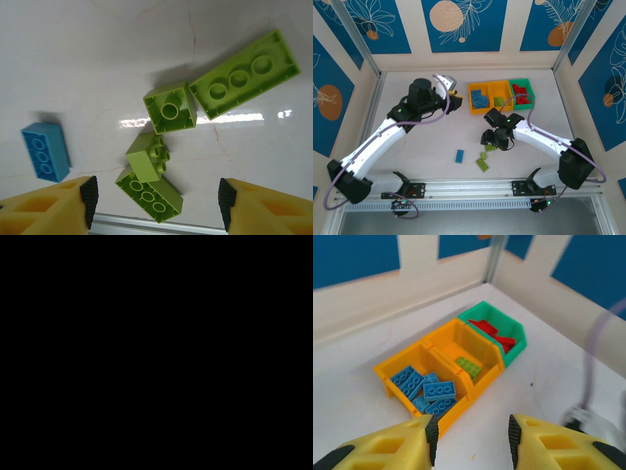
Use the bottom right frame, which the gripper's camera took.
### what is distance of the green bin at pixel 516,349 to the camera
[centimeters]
52.1 centimeters

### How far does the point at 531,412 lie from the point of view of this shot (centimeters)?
45.6 centimeters

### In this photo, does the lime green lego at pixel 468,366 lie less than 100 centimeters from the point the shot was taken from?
yes

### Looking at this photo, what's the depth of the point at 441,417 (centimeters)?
38.9 centimeters

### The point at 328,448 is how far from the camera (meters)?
0.340 meters

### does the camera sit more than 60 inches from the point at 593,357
no

